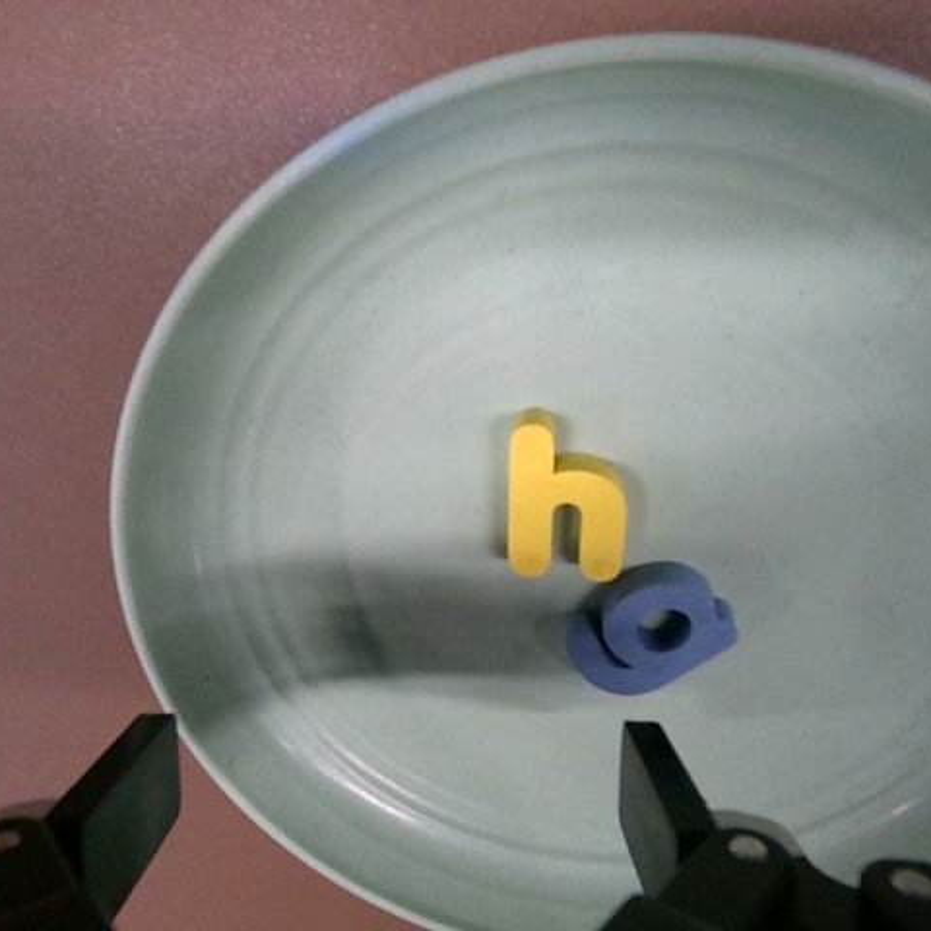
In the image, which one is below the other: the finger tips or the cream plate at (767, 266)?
The finger tips appear below the cream plate at (767, 266) in the image.
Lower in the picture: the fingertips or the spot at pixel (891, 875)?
The spot at pixel (891, 875) is lower in the picture.
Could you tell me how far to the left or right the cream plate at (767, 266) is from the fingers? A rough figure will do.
From here, 3 in to the right.
